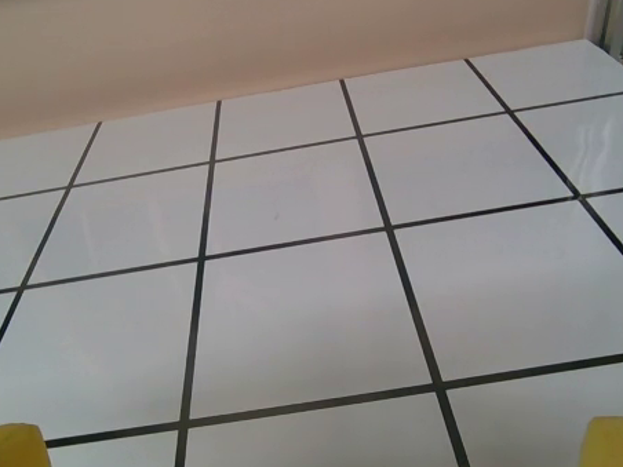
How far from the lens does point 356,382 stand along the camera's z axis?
0.699ft

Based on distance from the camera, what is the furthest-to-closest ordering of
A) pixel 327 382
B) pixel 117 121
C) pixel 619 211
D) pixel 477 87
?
pixel 117 121 → pixel 477 87 → pixel 619 211 → pixel 327 382

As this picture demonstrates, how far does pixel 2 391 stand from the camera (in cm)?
23.3

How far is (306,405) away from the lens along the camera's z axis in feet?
0.68

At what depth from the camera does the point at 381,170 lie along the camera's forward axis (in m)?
0.33

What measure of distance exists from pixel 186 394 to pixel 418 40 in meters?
0.35

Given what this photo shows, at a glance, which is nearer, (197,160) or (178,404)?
(178,404)

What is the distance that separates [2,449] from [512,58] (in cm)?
43.3

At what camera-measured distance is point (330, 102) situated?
0.41m

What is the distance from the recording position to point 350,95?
1.355ft

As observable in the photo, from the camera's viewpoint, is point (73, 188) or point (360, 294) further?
point (73, 188)

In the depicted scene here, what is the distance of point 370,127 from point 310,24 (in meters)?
0.13

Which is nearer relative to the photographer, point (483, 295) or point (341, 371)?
point (341, 371)

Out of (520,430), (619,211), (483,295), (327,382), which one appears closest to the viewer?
(520,430)

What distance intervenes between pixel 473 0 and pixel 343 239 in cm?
27.1

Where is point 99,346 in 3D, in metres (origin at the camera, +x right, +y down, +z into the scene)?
(-0.097, 0.052, 0.247)

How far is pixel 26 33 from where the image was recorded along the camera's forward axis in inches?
16.89

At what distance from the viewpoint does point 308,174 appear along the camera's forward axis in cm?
33.7

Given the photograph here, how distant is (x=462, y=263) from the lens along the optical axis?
257 millimetres

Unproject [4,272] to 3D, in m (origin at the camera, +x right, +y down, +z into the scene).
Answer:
(-0.173, 0.022, 0.302)

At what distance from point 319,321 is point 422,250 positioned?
6.6 centimetres

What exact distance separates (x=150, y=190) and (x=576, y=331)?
0.25 meters

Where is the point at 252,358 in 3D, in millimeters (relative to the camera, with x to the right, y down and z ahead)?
(-25, 53, 229)
